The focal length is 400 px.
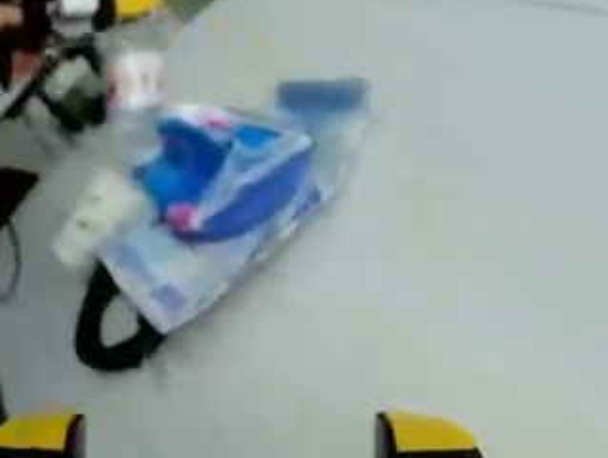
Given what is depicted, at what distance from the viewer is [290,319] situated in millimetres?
214

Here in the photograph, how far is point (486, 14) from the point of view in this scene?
0.971ft

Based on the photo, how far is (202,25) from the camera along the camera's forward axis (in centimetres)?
64.2

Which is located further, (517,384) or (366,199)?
(366,199)

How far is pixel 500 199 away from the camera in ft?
0.652

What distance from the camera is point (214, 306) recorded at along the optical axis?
24.2cm

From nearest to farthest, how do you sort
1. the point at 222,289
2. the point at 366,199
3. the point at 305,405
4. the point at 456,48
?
the point at 305,405, the point at 222,289, the point at 366,199, the point at 456,48

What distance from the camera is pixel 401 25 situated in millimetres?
341

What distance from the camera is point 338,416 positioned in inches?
6.72

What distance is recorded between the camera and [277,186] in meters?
0.256

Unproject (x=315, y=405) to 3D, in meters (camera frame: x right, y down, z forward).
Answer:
(0.008, 0.082, 0.179)

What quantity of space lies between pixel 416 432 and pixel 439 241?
12.6 cm

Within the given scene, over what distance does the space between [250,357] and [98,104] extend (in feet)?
1.801

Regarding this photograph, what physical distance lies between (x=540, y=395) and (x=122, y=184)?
0.982ft

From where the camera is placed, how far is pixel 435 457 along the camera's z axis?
8.1 cm

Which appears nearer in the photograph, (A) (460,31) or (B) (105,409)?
(B) (105,409)

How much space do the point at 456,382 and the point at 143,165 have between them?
284 mm

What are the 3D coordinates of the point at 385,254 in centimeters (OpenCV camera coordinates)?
(4.4, 1.3, 21.3)

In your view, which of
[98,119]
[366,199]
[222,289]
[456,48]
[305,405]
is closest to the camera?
[305,405]

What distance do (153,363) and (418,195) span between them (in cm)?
19.1

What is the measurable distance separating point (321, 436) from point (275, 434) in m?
0.024

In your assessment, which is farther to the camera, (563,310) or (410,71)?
(410,71)

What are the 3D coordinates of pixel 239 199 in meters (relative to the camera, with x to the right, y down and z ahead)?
(-0.039, -0.018, 0.246)
